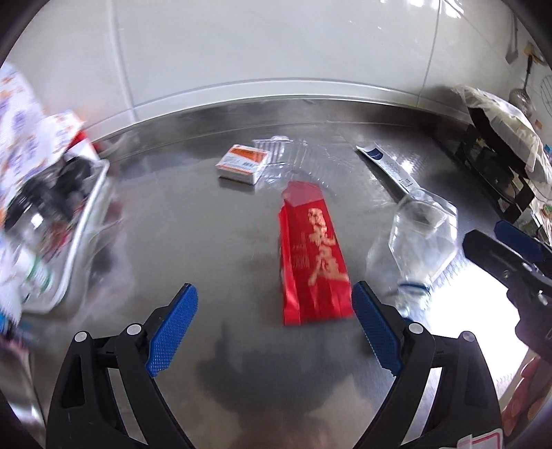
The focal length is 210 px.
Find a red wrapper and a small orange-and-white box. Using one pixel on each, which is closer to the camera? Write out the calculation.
Red wrapper: pixel (315, 279), depth: about 15.1 cm
Small orange-and-white box: pixel (244, 164), depth: about 22.7 cm
Comparison: 15.1 < 22.7
Closer: red wrapper
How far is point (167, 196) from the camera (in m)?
0.223
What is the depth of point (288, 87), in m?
0.288
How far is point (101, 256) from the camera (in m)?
0.171
